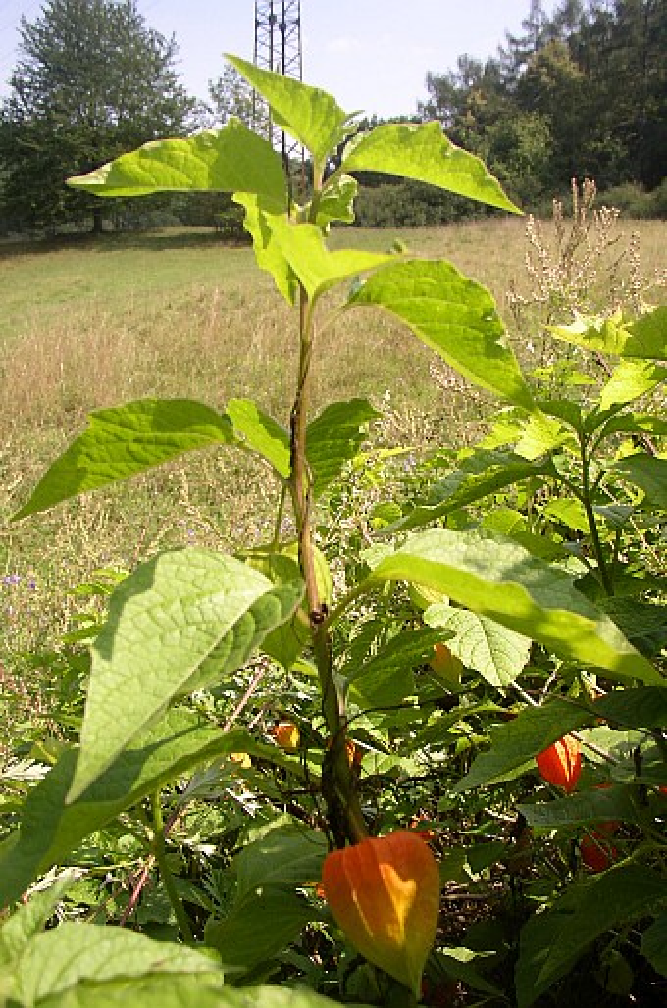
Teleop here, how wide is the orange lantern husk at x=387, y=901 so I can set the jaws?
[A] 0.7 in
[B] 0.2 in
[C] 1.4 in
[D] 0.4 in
C
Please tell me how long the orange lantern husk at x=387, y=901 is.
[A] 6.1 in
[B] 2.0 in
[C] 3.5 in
B
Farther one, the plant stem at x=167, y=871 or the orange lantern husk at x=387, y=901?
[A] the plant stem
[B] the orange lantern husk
A
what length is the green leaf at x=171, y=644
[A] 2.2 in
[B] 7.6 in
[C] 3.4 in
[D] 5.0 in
C
